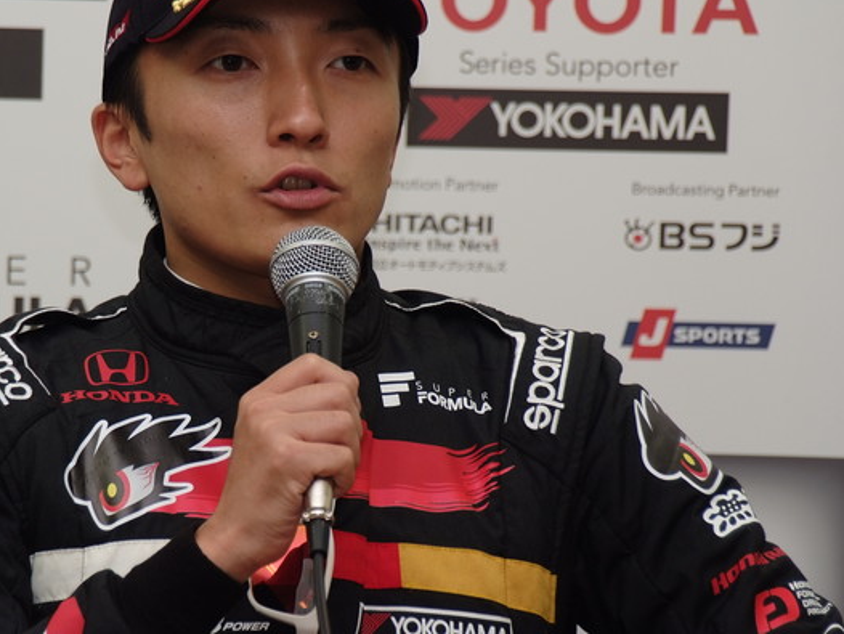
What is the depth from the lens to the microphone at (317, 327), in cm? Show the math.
Edges: (313, 225), (313, 520)
Actual span across the line of sight ≈ 16.7 cm
Span in pixels = 520 - 225 = 295 px
Focal length ≈ 7170 px
Distance = focal length × actual span / span in pixels = 7170 × 16.7 / 295 = 405.9 cm
